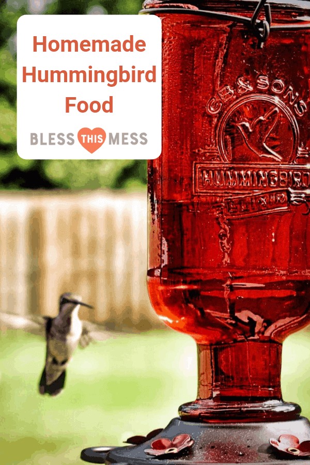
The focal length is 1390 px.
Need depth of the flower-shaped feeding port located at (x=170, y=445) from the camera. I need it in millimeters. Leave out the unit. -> 801
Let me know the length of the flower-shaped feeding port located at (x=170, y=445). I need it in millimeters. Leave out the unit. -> 29
